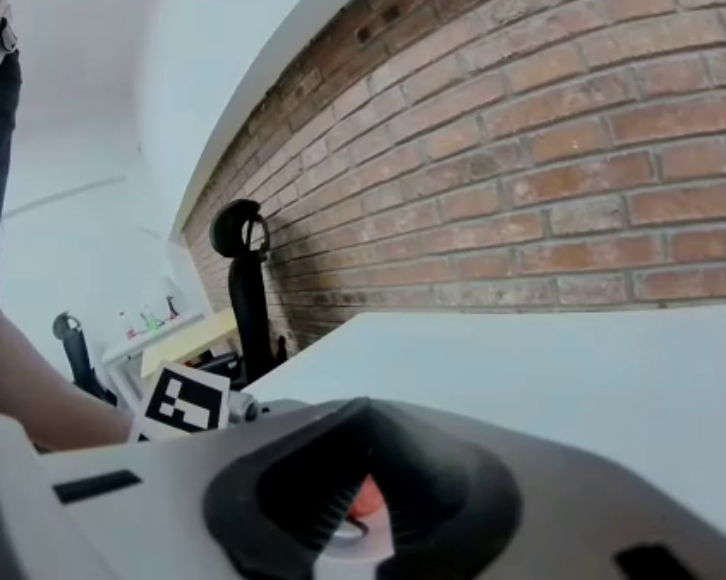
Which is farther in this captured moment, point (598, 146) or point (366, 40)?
point (366, 40)

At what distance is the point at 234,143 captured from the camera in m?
0.858

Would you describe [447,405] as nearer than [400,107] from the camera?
Yes

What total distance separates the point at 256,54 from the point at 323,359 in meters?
0.670

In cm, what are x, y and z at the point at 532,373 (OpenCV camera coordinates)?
(21.4, 10.9, 28.4)

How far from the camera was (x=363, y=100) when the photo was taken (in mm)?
461

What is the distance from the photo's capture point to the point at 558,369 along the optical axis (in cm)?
26.6

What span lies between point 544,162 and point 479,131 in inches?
4.51

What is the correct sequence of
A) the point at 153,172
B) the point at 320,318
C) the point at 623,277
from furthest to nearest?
1. the point at 153,172
2. the point at 320,318
3. the point at 623,277

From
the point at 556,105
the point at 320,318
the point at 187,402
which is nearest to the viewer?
the point at 187,402

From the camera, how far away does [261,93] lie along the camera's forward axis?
575mm

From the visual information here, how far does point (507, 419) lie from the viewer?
240mm

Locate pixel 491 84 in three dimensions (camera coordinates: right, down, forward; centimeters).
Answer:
(19.3, -31.4, 30.2)

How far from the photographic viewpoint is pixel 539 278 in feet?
1.223

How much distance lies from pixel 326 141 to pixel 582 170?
20.90 inches

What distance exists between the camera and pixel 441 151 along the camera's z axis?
0.403 meters

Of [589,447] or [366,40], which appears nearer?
[589,447]

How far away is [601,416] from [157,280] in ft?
7.996

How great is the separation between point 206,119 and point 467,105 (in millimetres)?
776

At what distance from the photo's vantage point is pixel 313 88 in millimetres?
527

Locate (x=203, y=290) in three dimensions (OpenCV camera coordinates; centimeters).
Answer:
(-130.1, 1.7, 196.2)

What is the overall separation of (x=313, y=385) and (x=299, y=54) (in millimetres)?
762

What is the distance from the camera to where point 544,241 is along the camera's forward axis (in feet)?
1.135
